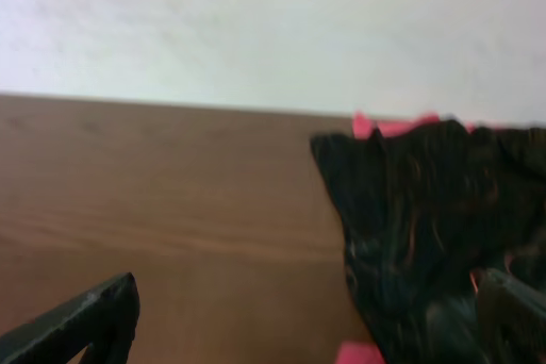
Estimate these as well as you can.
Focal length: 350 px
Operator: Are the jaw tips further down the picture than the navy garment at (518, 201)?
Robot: Yes
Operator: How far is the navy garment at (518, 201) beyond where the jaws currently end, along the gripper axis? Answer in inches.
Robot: 10.8 inches
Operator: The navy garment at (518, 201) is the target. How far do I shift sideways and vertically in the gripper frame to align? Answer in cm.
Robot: Right by 24.5 centimetres; down by 12.2 centimetres
